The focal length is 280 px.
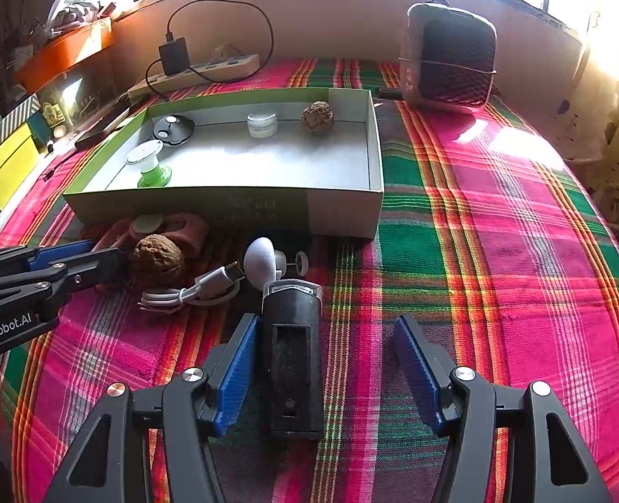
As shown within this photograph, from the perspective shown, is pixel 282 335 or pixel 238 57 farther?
pixel 238 57

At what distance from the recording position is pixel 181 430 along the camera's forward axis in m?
0.053

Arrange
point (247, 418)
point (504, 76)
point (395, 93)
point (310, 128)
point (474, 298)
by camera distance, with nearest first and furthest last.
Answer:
point (247, 418) < point (474, 298) < point (310, 128) < point (395, 93) < point (504, 76)

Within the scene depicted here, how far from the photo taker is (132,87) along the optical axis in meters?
0.386

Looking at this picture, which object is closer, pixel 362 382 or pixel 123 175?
pixel 362 382

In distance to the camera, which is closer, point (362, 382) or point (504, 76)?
point (362, 382)

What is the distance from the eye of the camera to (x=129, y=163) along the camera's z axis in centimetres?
16.9

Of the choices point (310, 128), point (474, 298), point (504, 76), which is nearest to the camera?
point (474, 298)

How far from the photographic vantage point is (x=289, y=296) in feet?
0.360

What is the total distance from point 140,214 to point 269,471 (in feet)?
0.545

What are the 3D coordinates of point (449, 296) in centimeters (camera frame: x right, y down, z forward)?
(7.2, 2.4, 12.9)

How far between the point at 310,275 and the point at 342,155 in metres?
0.111

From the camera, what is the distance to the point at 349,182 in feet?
0.607

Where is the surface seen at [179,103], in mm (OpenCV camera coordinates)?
(-139, -154, 237)

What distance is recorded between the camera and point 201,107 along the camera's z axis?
24.1 centimetres

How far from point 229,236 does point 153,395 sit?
10.8cm

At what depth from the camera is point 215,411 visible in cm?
6.6

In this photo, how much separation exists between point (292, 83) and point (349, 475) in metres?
0.414

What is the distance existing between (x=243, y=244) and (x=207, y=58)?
20.60 inches

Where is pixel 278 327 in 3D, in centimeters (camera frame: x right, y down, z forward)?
(-1.2, 2.9, 10.3)

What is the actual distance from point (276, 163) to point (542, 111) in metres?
0.625

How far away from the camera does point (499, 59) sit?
1.130 ft

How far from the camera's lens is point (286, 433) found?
0.084 metres
